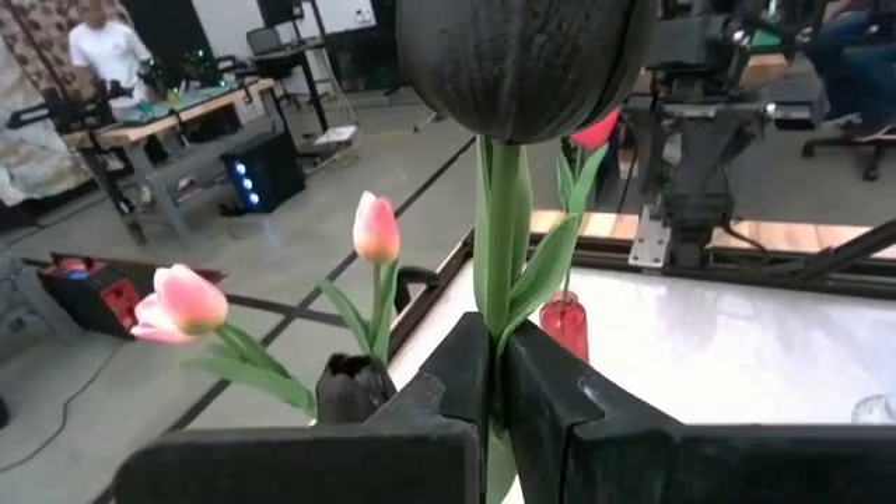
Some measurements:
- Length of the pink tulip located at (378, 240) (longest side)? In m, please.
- 0.044 m
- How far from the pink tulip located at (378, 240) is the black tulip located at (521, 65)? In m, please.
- 0.237 m
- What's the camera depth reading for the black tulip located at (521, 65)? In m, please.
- 0.070 m
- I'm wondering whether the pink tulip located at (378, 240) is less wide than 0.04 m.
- yes
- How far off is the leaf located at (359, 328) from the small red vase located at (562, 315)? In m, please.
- 0.236 m
